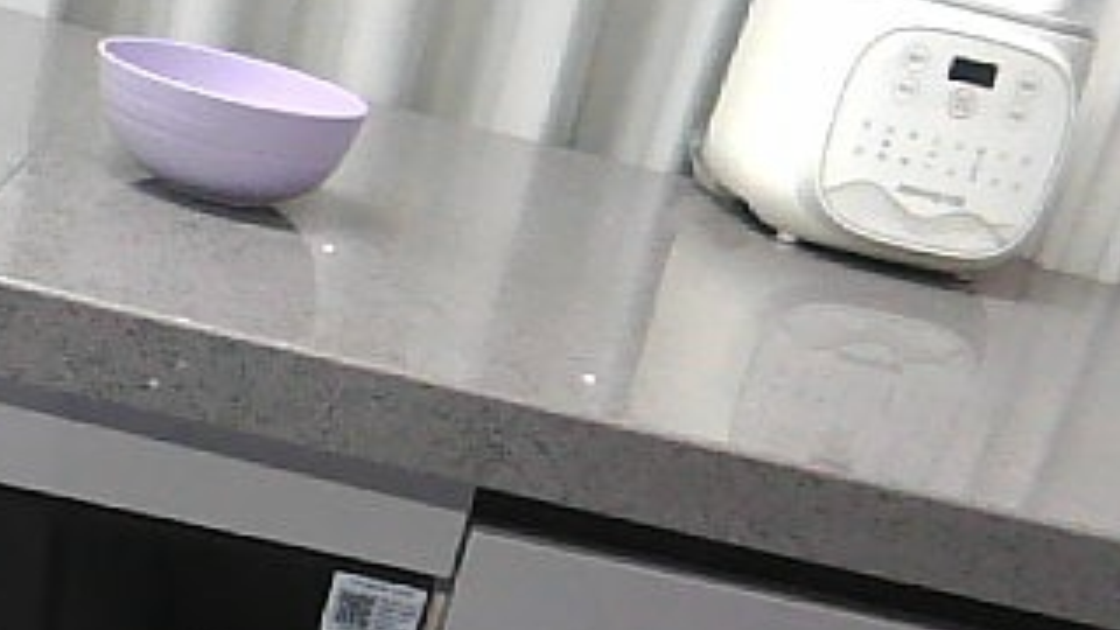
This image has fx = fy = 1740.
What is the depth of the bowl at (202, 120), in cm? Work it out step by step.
Physical size ~ 11.7 cm
Edges: (104, 96), (342, 156)
Apparent size = sqrt((342 - 104)**2 + (156 - 96)**2) = 245 px
Depth = focal length * physical size / apparent size = 1740 * 11.7 / 245 = 83.1 cm
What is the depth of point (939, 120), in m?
1.081
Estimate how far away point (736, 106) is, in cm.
118.5
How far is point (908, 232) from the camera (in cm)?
111.0
